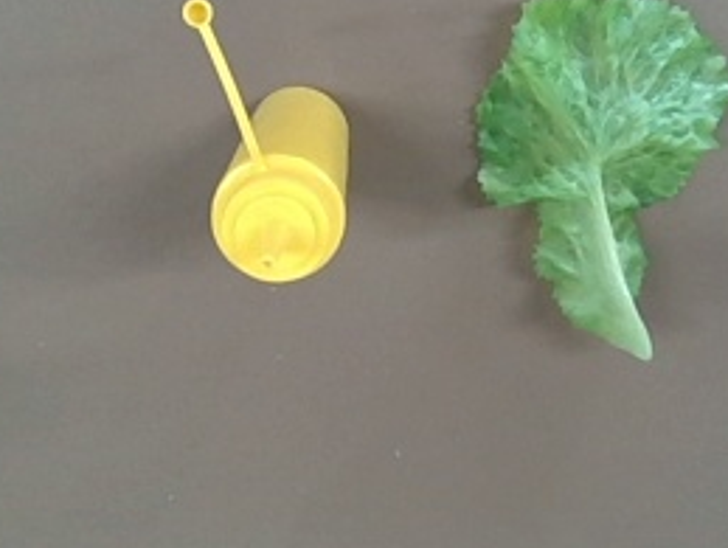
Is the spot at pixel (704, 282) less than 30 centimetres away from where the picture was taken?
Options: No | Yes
No
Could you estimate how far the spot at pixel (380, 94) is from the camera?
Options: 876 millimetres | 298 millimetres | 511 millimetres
511 millimetres
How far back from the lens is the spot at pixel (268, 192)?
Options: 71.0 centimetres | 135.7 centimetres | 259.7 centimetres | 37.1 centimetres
37.1 centimetres
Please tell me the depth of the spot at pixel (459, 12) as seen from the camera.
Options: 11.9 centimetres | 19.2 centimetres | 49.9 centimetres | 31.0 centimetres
49.9 centimetres
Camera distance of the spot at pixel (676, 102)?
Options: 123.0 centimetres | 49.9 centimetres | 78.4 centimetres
49.9 centimetres
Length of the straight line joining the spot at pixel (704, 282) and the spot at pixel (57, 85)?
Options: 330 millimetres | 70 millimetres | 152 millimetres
330 millimetres
